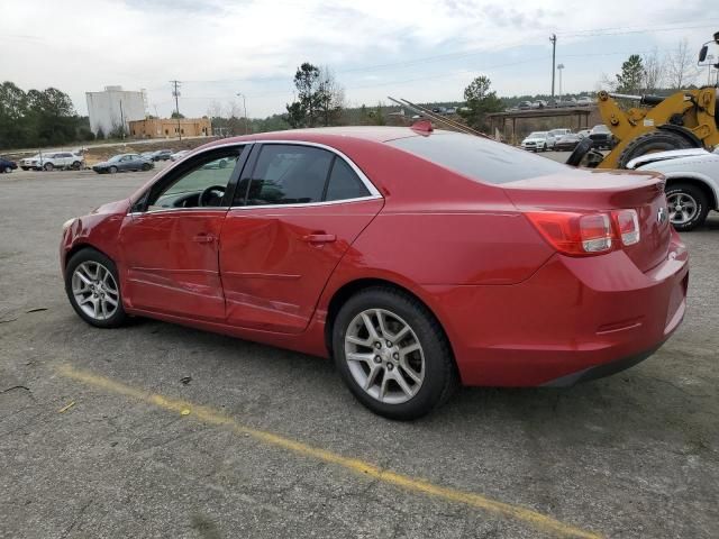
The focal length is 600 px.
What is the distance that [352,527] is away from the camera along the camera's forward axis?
2.42 meters

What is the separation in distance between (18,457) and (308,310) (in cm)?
165

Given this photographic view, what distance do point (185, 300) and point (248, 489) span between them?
179 centimetres

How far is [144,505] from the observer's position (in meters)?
2.61

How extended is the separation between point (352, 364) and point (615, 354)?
1360mm

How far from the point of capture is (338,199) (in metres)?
3.34

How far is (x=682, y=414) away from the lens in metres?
3.20

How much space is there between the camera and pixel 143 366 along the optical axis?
4.15 m

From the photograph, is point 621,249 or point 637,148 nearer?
point 621,249

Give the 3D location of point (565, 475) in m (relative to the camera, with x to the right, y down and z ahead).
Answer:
(0.93, 0.93, 2.71)

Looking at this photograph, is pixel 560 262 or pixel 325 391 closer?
pixel 560 262

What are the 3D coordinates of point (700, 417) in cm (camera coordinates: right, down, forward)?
(179, 77, 317)

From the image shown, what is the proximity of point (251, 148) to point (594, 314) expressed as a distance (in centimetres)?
235

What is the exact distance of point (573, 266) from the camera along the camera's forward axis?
2.64 m

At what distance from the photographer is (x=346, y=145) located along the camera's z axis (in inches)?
135

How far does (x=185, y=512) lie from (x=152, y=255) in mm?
2232

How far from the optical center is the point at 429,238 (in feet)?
9.59

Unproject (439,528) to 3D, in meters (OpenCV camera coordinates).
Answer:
(0.32, 1.03, 2.39)

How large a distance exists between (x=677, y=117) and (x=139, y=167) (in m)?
39.1

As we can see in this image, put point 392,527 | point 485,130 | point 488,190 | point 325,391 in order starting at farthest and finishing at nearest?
point 485,130, point 325,391, point 488,190, point 392,527

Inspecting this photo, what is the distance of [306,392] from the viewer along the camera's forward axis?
3672 millimetres

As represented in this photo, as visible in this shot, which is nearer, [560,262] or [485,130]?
[560,262]

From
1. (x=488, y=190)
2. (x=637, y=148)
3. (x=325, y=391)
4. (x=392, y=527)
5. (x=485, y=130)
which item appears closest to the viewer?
(x=392, y=527)
